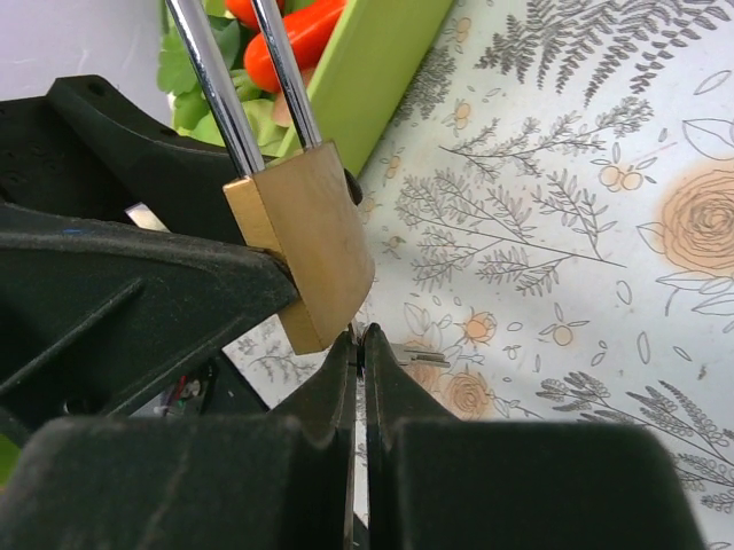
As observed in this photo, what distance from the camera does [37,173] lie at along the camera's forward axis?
151mm

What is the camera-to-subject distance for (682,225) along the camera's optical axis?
181mm

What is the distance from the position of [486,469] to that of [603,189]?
209 millimetres

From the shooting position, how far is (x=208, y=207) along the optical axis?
0.17 meters

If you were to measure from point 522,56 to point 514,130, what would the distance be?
0.140ft

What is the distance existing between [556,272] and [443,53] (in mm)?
172

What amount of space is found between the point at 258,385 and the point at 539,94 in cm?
33.0

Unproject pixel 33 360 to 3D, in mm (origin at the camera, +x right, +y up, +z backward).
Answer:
(-82, -20, -110)

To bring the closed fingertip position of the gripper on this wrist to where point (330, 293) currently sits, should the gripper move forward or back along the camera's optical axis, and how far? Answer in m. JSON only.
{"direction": "back", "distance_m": 0.031}

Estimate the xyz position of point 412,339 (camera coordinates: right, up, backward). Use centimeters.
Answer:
(2.8, -3.8, -28.4)

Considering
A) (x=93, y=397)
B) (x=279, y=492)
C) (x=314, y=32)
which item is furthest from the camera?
(x=314, y=32)

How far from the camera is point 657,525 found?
1.16 inches

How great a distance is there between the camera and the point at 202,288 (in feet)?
0.33

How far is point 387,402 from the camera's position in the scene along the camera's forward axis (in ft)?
0.28

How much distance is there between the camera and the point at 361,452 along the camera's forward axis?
0.292 feet

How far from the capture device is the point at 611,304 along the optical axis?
0.648ft

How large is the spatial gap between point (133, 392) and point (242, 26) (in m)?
0.33

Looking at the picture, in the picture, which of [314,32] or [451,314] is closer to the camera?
[451,314]

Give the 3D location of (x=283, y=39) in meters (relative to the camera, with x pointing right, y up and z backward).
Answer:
(-0.024, 0.068, -0.126)

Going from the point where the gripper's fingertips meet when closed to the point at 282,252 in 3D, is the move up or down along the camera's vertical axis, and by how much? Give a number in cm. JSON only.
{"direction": "up", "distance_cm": 2.5}

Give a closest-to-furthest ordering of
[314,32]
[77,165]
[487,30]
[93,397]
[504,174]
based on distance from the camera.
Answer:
[93,397]
[77,165]
[504,174]
[487,30]
[314,32]

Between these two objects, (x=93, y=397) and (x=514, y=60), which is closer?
(x=93, y=397)

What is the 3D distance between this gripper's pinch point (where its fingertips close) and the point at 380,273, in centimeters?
16.7

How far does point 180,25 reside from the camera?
0.09m

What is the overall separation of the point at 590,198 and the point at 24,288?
0.22 metres

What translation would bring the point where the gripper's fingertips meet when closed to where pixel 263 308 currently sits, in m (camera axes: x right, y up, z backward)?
(-0.022, 0.013, 0.048)

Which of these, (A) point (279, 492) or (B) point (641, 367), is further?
(B) point (641, 367)
